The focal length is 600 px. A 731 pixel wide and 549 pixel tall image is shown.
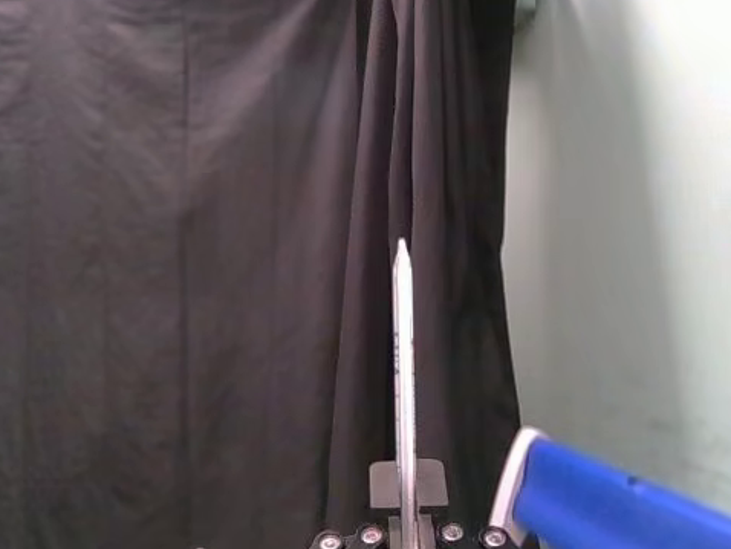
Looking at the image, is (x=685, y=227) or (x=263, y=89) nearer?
(x=685, y=227)

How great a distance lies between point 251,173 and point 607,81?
712 millimetres

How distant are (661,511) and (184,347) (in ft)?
3.451

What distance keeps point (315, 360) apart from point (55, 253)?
0.631m

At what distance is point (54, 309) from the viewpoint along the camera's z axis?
1.298 metres

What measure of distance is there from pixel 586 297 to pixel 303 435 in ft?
1.946

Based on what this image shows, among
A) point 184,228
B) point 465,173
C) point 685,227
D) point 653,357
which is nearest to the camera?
point 685,227

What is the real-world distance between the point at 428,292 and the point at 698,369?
39.8 centimetres

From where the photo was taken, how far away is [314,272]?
1207 mm

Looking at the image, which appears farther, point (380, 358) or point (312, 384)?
point (312, 384)

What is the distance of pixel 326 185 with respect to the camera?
4.014 ft

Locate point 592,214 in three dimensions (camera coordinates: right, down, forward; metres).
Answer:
(0.411, -0.108, 1.083)

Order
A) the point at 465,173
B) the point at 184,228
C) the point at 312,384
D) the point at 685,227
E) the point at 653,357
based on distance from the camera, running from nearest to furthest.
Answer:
the point at 685,227 → the point at 653,357 → the point at 465,173 → the point at 312,384 → the point at 184,228

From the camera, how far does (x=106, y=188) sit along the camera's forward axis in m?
1.303

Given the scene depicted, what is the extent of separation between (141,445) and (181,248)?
0.414m

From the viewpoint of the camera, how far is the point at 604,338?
1.047 meters

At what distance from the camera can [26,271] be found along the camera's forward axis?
1317 millimetres

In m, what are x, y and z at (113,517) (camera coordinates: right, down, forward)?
(-0.514, 0.497, 1.237)

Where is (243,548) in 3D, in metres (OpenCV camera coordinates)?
(-0.236, 0.533, 1.179)

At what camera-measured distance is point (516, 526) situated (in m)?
0.501

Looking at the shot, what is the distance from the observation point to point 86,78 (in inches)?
52.71

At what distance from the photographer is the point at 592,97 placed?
1081mm

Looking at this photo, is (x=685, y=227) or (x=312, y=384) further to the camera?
(x=312, y=384)
